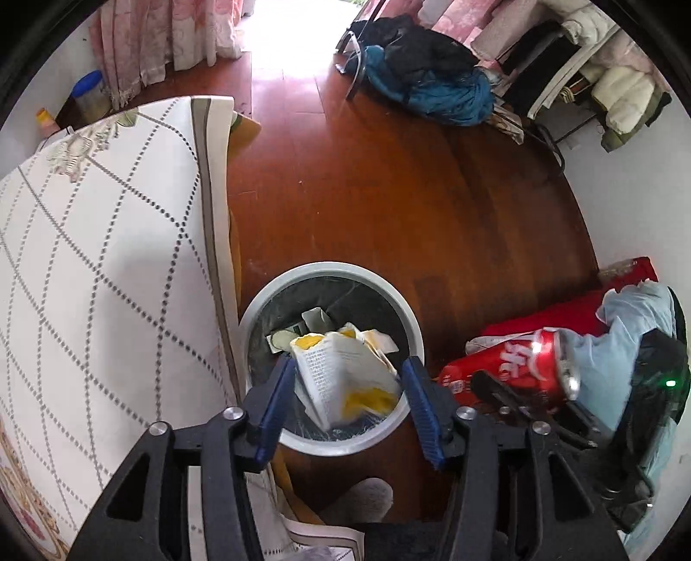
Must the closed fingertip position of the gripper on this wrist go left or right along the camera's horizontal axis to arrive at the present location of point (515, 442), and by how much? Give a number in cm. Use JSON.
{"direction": "right", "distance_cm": 5.1}

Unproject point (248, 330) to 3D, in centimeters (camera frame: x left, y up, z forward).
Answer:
(11.2, -4.3, 28.6)

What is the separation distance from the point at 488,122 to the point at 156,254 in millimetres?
1509

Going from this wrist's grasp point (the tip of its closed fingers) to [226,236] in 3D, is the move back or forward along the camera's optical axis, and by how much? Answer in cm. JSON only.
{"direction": "forward", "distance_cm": 6.9}

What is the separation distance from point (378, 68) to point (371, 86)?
5.19 inches

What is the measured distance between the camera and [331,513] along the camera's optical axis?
46.7 cm

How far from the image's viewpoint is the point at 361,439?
301mm

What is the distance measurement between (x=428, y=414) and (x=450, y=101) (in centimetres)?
104.2

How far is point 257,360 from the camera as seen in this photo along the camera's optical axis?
340 mm

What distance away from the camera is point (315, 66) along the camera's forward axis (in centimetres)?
76.8

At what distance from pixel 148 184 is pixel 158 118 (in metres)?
0.071

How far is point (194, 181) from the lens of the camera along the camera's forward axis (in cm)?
15.3

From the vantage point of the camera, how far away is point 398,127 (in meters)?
0.802

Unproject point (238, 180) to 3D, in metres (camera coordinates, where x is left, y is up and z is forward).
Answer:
(0.279, 0.288, 0.591)

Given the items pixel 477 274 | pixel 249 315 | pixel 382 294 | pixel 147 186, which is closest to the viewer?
pixel 147 186

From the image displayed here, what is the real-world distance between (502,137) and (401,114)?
68.1 centimetres

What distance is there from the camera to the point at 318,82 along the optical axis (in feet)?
2.449

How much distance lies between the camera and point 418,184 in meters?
0.765

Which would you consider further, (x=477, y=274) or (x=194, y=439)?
(x=477, y=274)

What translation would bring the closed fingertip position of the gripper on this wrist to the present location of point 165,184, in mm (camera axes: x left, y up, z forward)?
(121, 107, 4)

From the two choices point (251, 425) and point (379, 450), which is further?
point (379, 450)

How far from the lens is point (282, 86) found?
27.46 inches

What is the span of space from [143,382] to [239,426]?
9.0 cm

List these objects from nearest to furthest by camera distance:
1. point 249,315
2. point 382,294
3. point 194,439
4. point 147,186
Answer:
point 194,439 < point 147,186 < point 249,315 < point 382,294

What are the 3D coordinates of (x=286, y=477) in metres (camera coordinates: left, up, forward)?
(0.110, -0.337, 0.387)

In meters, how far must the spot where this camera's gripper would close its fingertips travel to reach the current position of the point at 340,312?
0.330

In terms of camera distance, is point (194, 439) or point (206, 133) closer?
point (194, 439)
